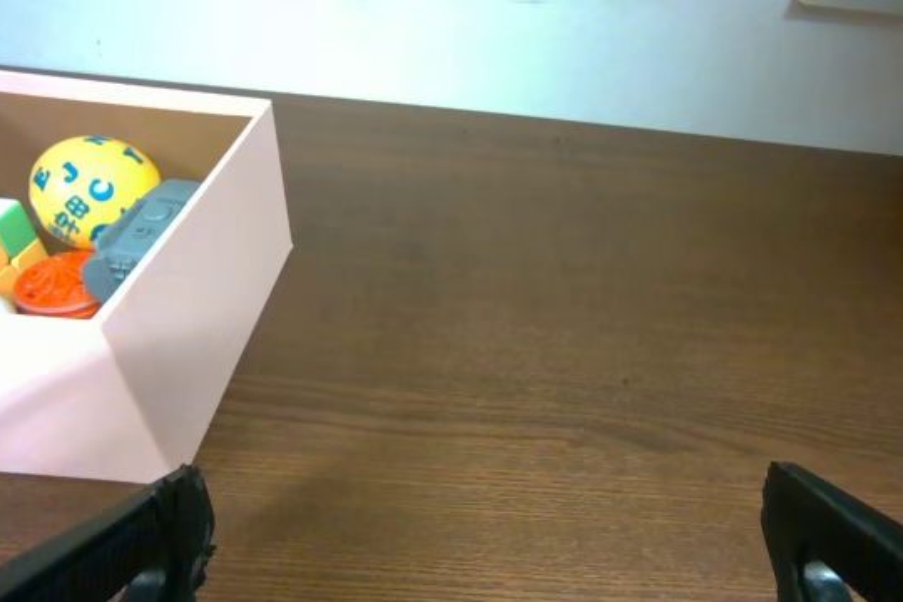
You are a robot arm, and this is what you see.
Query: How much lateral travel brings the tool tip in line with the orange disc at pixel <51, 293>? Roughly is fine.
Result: left by 9 inches
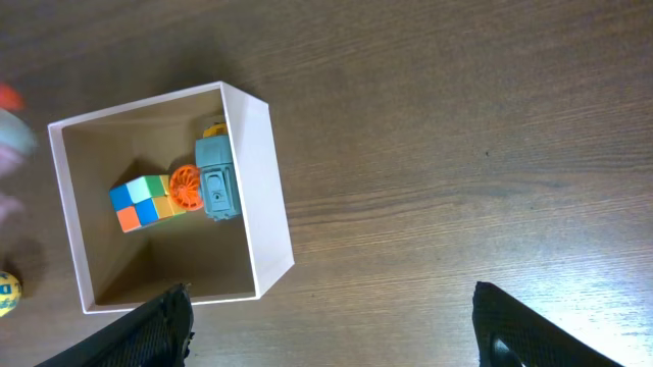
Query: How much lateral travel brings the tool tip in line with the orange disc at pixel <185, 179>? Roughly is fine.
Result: left by 6 inches
